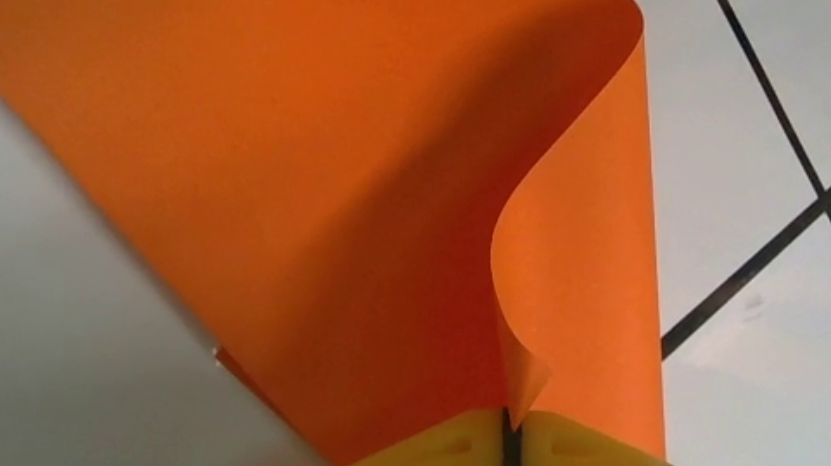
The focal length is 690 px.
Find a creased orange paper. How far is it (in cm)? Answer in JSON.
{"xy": [355, 114], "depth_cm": 11.2}
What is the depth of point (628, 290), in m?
0.111
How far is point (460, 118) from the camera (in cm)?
11.9
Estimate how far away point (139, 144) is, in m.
0.098
